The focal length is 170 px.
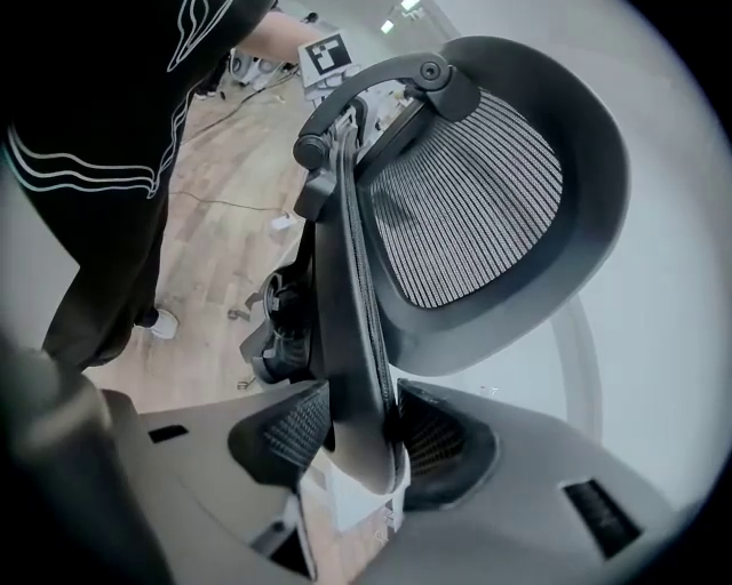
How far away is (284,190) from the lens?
4.392ft

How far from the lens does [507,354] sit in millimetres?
712

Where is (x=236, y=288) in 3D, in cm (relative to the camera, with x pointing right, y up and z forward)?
(-72.8, 2.6, 84.4)

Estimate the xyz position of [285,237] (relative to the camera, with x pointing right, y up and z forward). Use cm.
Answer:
(-60.7, 42.7, 121.2)

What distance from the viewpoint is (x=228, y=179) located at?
3.070ft

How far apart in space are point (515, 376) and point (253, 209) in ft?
6.25

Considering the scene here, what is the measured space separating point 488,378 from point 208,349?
1.43 metres

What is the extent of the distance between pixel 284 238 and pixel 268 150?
3.648 feet

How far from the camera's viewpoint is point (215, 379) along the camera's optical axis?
2.077 feet

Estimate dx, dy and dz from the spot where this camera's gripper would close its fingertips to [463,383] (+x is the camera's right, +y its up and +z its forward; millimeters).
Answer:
(549, -444, 705)

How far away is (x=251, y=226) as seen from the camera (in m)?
1.01

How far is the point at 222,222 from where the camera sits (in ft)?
2.81

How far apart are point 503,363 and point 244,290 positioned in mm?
1465

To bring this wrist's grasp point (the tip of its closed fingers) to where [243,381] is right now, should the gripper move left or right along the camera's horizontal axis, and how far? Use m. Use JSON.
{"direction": "left", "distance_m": 0.632}

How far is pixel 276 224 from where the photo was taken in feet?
3.87

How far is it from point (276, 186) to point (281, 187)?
59 millimetres

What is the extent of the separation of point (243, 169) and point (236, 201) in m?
0.39

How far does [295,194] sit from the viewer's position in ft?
4.68

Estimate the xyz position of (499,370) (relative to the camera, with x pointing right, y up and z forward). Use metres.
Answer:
(0.690, -0.401, 0.714)

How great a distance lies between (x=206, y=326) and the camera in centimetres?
68.6
